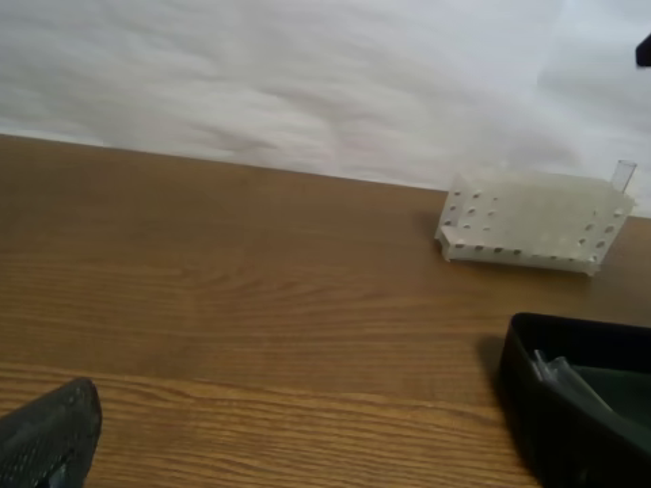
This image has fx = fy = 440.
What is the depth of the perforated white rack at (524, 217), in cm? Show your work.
Physical size ≈ 18.9 cm
Edge pixels: (442, 212), (625, 218)
Size in the image = sqrt((625 - 442)^2 + (218 - 212)^2) = 183 px
Depth = focal length * physical size / size in the image = 440 * 18.9 / 183 = 45.4 cm
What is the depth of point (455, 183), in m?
0.47
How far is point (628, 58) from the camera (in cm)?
55.0
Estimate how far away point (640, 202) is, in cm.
65.0
